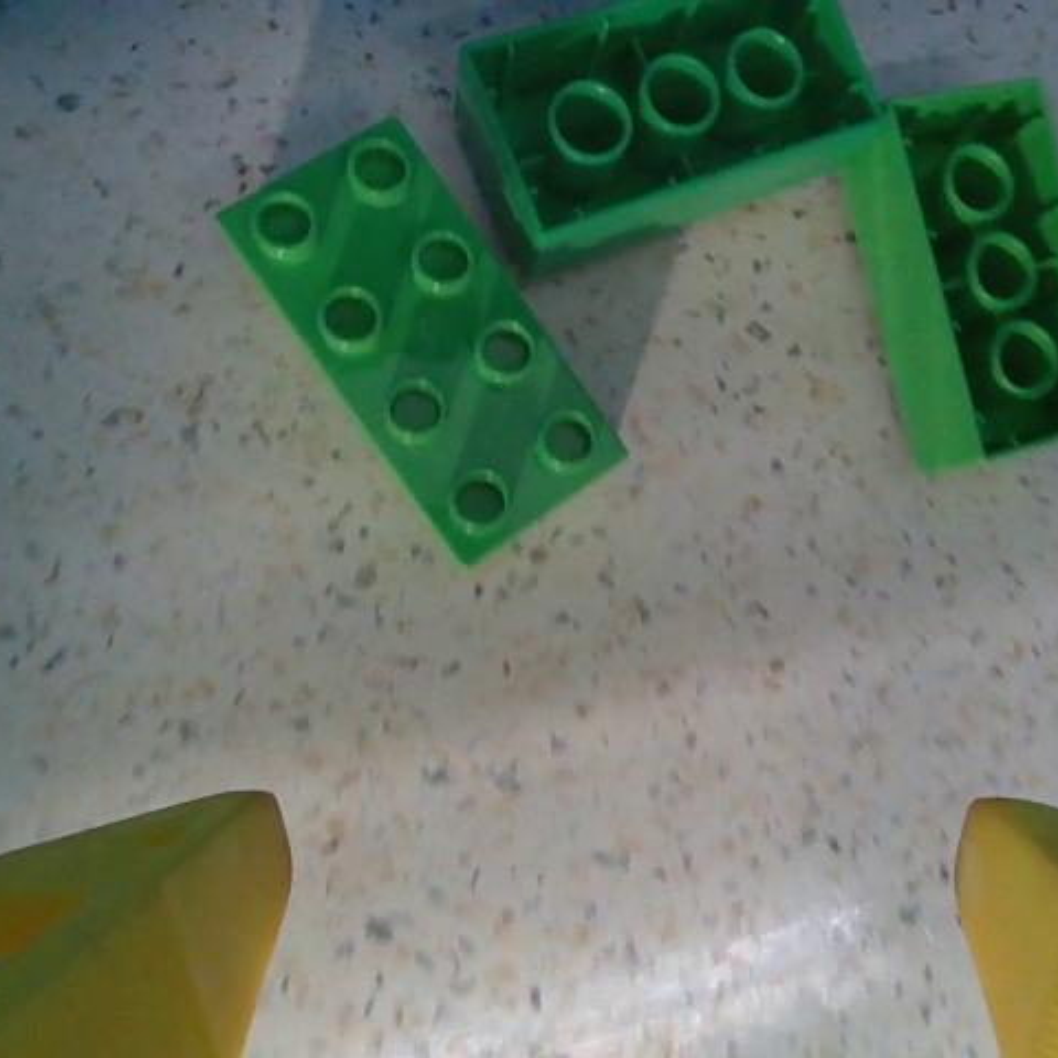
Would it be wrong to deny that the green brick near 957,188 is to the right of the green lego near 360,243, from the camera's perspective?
Yes.
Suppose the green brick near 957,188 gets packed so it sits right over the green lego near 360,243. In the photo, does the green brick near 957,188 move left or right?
Left.
